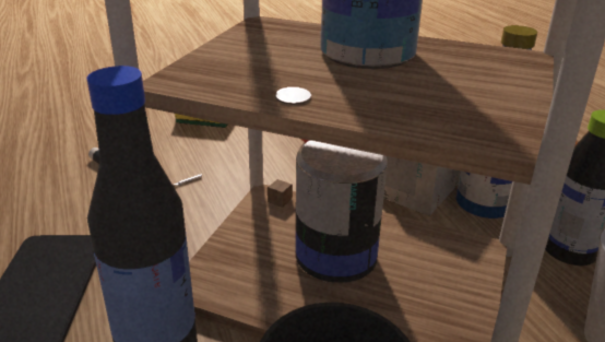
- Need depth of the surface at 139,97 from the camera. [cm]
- Somewhere near 31.4cm.
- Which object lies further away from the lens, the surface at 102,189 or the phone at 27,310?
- The phone at 27,310 sits farther back.
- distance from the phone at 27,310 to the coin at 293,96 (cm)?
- Estimated: 29.0cm.
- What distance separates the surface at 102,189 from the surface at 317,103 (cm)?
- That's roughly 14.2cm.
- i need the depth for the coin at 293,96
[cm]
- The depth is 36.2cm.
